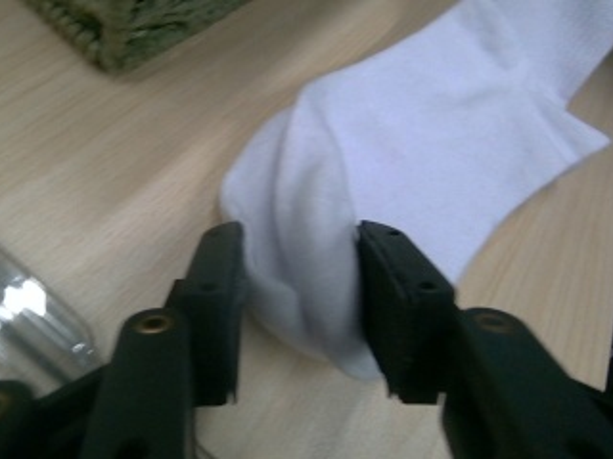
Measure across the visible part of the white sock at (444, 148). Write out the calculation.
True size ≈ 8.5 cm
Edges: (358, 63), (510, 212)
Size in the image = √((510 − 358)² + (212 − 63)²) = 213 px
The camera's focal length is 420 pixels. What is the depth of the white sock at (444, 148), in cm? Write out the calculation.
Distance = focal length × true size ÷ size in the image = 420 × 8.5 ÷ 213 = 16.8 cm
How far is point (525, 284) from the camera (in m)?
0.161
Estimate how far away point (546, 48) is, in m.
0.201
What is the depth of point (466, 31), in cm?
19.2
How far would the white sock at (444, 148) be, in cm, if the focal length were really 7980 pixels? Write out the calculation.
Distance = focal length × true size ÷ size in the image = 7980 × 8.5 ÷ 213 = 318.5 cm
